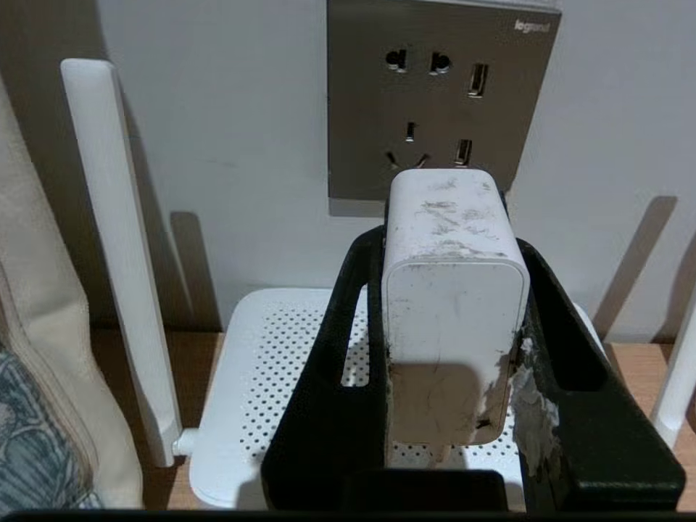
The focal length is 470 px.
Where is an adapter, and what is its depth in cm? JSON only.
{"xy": [453, 304], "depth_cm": 9.5}
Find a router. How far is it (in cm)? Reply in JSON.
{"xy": [265, 377], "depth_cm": 22.2}
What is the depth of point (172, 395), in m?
0.196
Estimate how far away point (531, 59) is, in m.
0.183
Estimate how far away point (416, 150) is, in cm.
21.0
